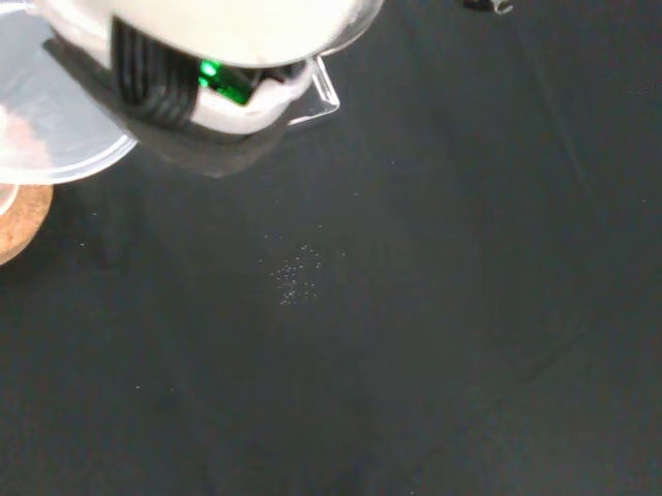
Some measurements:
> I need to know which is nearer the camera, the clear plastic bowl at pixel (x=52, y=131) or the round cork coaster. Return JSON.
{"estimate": "clear plastic bowl"}
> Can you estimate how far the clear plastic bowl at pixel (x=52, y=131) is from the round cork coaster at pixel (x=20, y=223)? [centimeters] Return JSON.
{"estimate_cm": 11}
